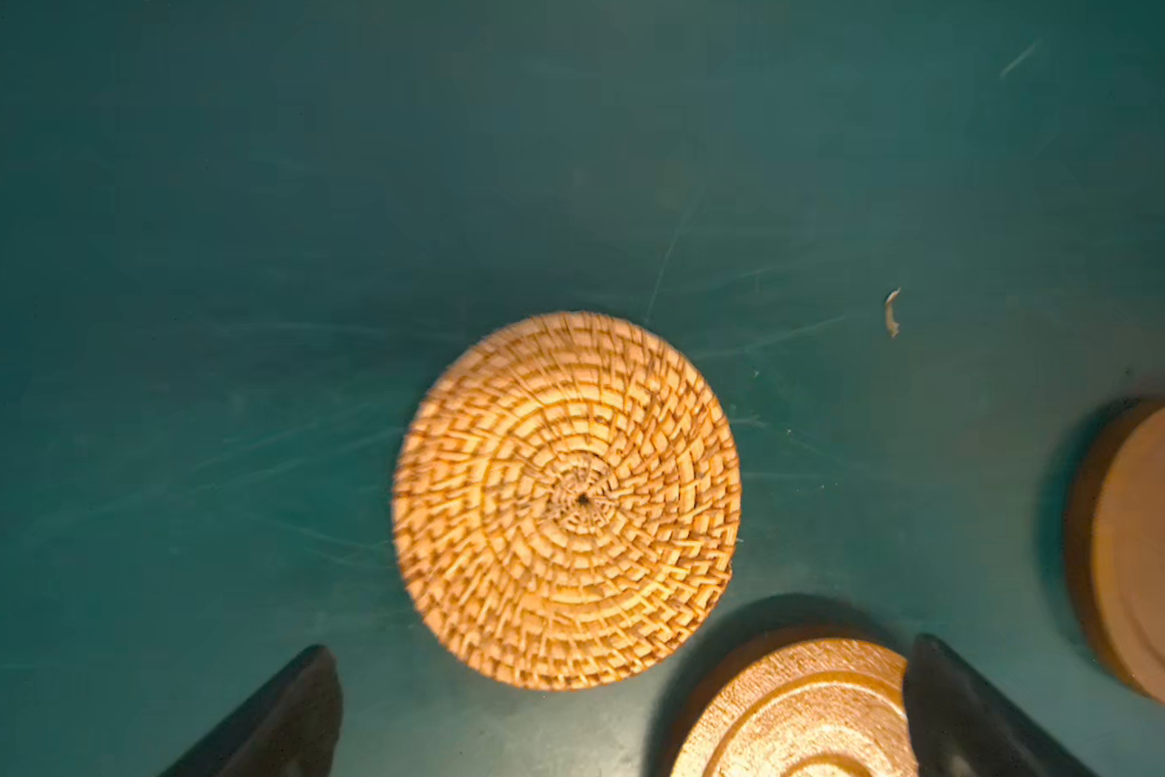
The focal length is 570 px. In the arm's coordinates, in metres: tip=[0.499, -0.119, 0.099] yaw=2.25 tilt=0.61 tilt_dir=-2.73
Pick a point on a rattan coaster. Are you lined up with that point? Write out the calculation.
Rattan coaster: at (569, 472)
Spot straight below the gripper: (575, 519)
Offset right in the image: about -0.003 m
Offset up in the image: about 0.013 m
Image right, in the arm's axes = (cos(yaw), sin(yaw)) = (cos(2.25), sin(2.25)) = (-0.628, 0.778)
Image up, in the arm's axes = (-sin(yaw), cos(yaw)) = (-0.778, -0.628)
Move = offset right * image right + offset up * image up = -0.003 * (-0.628, 0.778) + 0.013 * (-0.778, -0.628) = (-0.008, -0.010) m
New position = tip + move = (0.499, -0.119) + (-0.008, -0.010) = (0.491, -0.129) m
Length of the move = sqrt((-0.008)^2 + (-0.010)^2) = 0.013 m
Lined up (within 0.02 m)? 0.013 < 0.02, so yes
